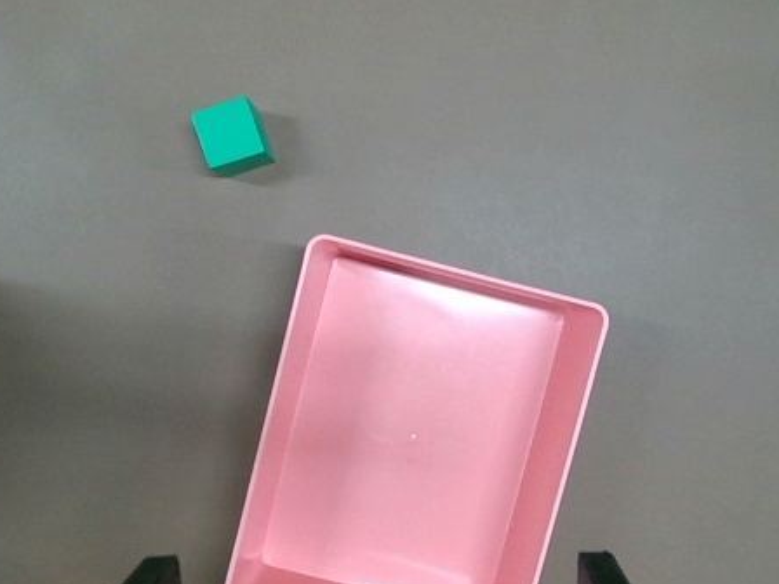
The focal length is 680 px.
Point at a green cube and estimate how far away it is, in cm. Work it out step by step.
Pixel: (233, 138)
Endpoints: (221, 102), (244, 171)
Apparent size = √((244 - 221)² + (171 - 102)²) = 73 px
Real size ≈ 5.9 cm
Distance from the camera = focal length · real size / apparent size = 680 · 5.9 / 73 = 55.0 cm
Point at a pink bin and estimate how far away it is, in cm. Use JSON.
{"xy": [433, 381], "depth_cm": 62.3}
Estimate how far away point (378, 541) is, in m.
0.631
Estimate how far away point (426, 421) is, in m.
0.625
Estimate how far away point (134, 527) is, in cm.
62.5
